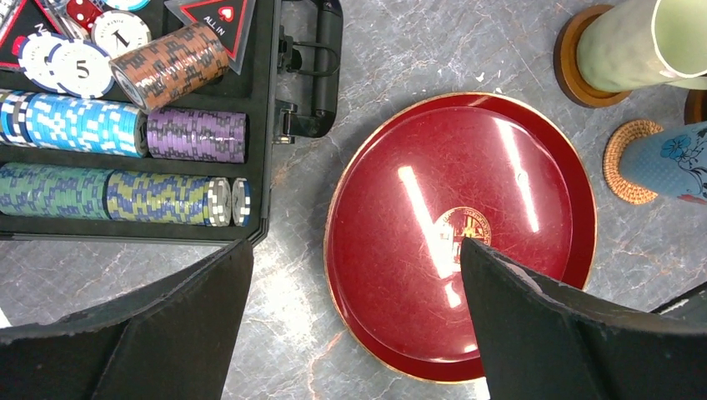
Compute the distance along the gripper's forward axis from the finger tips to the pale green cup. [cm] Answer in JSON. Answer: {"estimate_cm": 22}
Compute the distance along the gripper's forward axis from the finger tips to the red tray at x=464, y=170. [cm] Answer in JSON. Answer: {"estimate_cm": 19}
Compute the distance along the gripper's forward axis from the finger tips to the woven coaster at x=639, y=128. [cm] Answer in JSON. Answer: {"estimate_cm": 25}
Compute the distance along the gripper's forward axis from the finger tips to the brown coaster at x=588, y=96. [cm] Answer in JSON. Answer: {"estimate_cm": 26}
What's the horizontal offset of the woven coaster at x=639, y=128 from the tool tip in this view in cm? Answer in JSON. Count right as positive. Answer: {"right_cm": 33}
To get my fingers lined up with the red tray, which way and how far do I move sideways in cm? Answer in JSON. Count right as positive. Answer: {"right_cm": 12}
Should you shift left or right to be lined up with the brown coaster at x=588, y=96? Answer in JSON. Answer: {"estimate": "right"}
